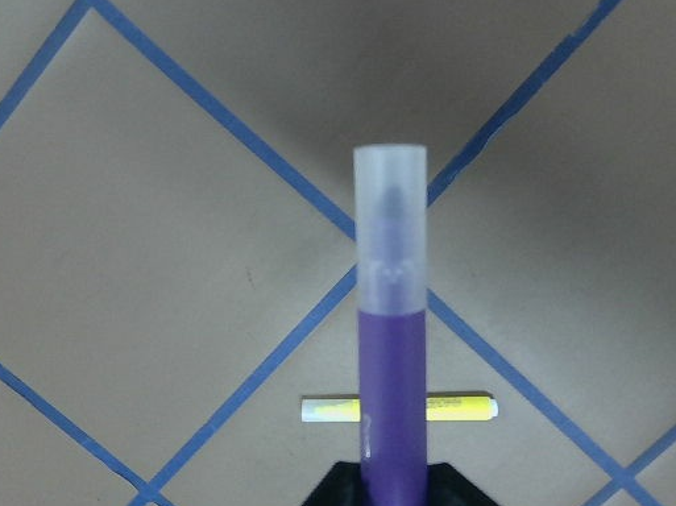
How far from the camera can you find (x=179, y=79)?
14.80 inches

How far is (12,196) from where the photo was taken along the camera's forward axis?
396 millimetres

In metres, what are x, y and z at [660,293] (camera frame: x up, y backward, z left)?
(-0.026, -0.389, -0.208)

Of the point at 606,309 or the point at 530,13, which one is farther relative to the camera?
the point at 606,309

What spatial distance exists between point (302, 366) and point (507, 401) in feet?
0.461

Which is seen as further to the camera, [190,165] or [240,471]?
[240,471]

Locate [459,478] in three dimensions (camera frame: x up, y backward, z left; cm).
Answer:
(-5.3, -14.0, -2.8)

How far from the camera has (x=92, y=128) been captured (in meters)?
0.386

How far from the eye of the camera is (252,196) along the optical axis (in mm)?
390

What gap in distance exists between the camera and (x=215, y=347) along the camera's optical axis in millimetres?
410

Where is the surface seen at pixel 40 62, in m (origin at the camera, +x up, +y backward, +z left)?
(0.117, -0.378, 0.183)

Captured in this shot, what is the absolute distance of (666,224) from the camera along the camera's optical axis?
0.381 metres

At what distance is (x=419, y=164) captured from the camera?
0.489ft

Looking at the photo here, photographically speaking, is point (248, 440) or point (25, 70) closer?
point (25, 70)

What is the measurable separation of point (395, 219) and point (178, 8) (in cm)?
28.5

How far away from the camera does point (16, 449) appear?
432 millimetres

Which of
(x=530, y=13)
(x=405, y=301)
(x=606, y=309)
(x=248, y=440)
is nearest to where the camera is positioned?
(x=405, y=301)

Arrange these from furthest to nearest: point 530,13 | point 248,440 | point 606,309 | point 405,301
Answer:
point 248,440 > point 606,309 > point 530,13 > point 405,301

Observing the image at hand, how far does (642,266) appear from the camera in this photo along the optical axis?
38.7 cm

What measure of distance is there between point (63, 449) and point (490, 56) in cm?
39.0

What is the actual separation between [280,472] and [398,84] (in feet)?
0.894

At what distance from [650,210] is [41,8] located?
39.4 cm

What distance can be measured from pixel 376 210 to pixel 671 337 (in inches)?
13.02
